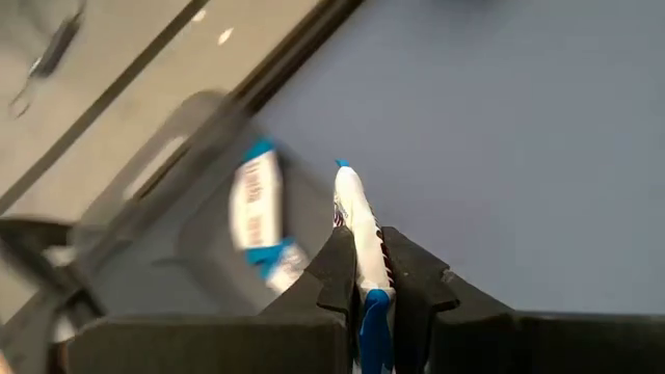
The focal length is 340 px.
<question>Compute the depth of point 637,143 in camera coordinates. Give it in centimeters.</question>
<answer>22.7 centimeters</answer>
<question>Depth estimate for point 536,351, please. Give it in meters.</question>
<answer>0.035 meters</answer>
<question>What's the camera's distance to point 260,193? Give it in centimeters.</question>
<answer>24.7 centimeters</answer>
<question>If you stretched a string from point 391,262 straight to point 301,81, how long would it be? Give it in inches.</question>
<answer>9.3 inches</answer>
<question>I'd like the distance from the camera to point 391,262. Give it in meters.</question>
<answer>0.082 meters</answer>
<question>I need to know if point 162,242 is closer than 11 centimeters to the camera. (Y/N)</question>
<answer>N</answer>
